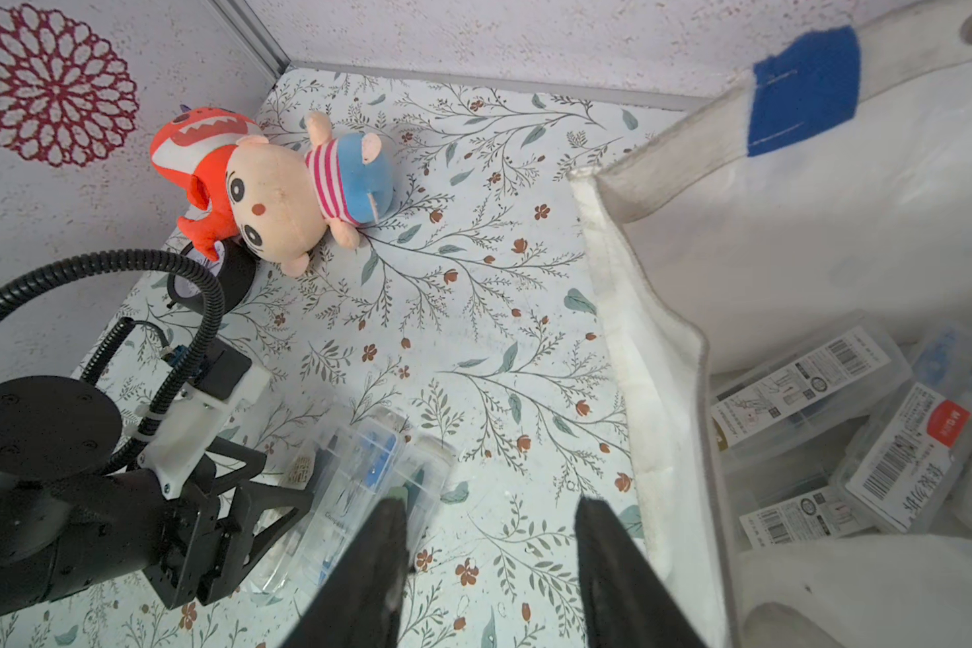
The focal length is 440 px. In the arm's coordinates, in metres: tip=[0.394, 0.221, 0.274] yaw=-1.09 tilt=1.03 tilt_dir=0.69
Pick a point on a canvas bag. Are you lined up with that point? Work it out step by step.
Canvas bag: pixel (956, 203)
Where the gripper would land if lowered straight down: (612, 546)
Gap right in the picture ≈ 0.195 m
Gap up in the picture ≈ 0.136 m
Picture right, in the arm's axes = (cos(yaw), sin(yaw)) = (cos(-1.09), sin(-1.09)) = (0.462, -0.887)
Picture up, in the arm's axes = (-sin(yaw), cos(yaw)) = (0.887, 0.462)
Move = gap right · picture right + gap up · picture up = 0.195 · (0.462, -0.887) + 0.136 · (0.887, 0.462) = (0.211, -0.110) m
Target = tip + move = (0.394, 0.221) + (0.211, -0.110) = (0.605, 0.111) m
Distance to move = √(0.211² + (-0.110)²) = 0.238 m
Lined up (within 0.02 m)? 0.238 ≥ 0.02, so no
